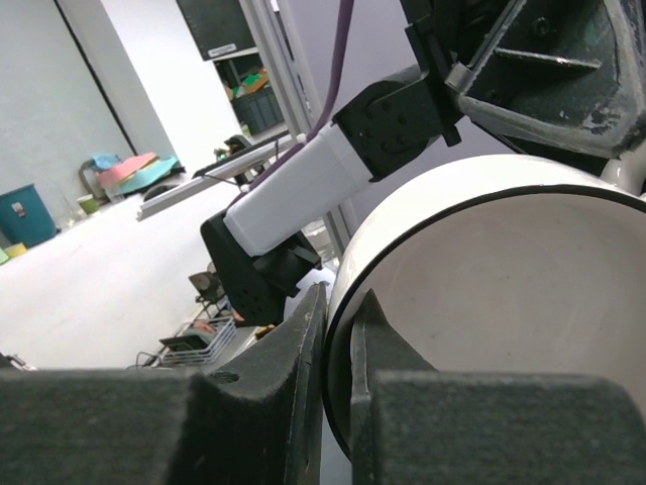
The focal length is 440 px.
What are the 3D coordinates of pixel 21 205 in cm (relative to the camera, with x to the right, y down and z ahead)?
(-149.2, -18.4, 229.3)

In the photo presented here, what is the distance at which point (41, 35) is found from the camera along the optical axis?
105.99 inches

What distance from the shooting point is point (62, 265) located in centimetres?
241.0

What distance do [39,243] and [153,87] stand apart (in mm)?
1225

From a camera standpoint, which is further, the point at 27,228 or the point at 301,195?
the point at 27,228

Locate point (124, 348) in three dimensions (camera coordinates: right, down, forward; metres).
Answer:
(-1.128, 0.603, 2.601)

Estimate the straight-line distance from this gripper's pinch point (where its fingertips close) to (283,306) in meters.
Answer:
0.31

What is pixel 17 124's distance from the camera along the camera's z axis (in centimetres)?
252.7

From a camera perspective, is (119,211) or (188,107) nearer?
(119,211)

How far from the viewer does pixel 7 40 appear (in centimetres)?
253.9

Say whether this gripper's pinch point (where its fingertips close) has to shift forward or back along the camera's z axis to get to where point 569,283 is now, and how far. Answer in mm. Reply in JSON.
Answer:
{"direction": "back", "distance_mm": 23}

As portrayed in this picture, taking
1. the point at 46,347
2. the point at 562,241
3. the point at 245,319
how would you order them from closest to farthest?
the point at 562,241 → the point at 245,319 → the point at 46,347

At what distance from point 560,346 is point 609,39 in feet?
0.31

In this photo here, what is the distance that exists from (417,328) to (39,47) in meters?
3.25

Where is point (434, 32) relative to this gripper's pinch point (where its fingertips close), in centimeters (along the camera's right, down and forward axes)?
(6.1, -14.5, 11.1)

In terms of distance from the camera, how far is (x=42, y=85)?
2663 mm

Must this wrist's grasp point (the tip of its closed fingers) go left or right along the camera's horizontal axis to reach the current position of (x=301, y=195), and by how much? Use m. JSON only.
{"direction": "left", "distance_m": 0.025}

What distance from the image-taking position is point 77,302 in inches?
96.04

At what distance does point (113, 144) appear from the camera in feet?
9.79

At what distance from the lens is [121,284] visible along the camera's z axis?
265.2cm

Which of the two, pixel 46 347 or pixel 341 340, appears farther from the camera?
pixel 46 347

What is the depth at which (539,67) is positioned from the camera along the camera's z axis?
0.15m

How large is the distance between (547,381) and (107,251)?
9.428 feet

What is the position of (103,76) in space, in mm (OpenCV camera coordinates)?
(-1424, -1083, 2961)

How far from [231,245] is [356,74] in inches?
13.46

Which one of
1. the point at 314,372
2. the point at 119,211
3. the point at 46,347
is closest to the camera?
the point at 314,372

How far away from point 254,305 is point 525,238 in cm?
36.2
